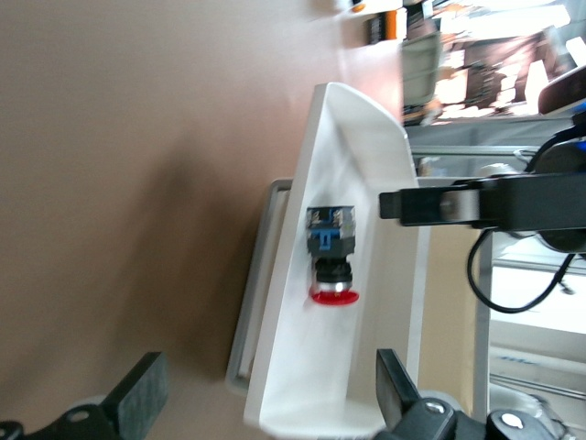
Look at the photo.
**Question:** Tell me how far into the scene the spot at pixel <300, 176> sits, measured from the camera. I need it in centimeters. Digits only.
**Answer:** 27.5

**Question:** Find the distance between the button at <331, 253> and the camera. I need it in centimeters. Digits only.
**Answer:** 28.0

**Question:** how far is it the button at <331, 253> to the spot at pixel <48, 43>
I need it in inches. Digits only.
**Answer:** 9.6

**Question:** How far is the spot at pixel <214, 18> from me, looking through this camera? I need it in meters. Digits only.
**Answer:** 0.380

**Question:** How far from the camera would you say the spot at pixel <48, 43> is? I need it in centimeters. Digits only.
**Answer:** 23.2

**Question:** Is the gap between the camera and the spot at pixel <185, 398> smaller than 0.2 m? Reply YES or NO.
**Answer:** NO.

